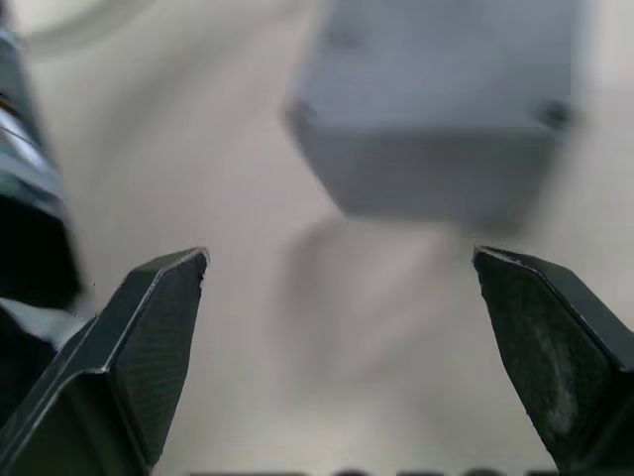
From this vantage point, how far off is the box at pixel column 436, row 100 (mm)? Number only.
105
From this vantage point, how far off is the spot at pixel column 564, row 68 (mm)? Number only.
97
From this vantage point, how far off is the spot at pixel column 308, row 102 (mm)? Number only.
117
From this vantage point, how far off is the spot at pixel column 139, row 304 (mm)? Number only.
66
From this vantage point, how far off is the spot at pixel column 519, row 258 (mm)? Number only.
83
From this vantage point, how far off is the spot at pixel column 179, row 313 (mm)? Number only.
82
